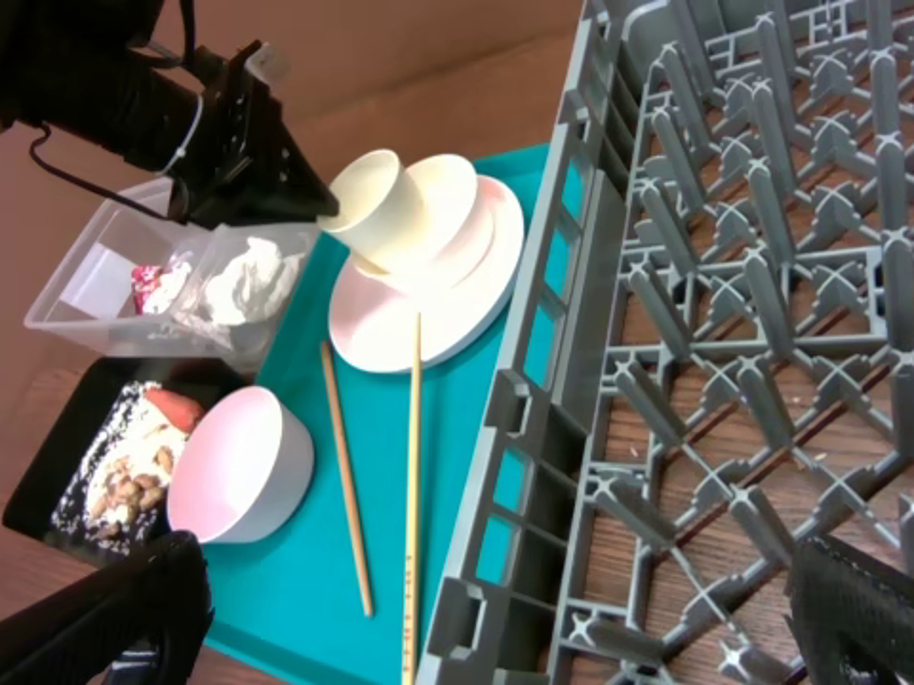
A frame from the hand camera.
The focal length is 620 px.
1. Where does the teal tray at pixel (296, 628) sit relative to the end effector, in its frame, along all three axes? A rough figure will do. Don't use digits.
Thirteen centimetres to the left, twenty-seven centimetres down, twenty-one centimetres forward.
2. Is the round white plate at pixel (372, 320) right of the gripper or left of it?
Left.
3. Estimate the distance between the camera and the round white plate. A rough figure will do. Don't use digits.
Forty-eight centimetres.
